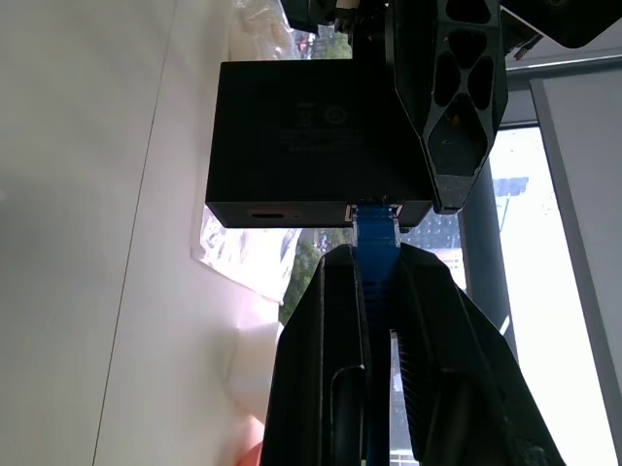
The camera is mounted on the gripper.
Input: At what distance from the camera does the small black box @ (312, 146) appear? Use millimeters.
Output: 104
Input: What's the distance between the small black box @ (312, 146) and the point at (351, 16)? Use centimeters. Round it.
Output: 6
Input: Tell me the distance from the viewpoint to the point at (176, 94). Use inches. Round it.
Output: 14
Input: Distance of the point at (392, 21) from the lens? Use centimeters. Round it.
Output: 10
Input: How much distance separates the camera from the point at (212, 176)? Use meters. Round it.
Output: 0.11
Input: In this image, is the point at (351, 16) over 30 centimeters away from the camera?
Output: No
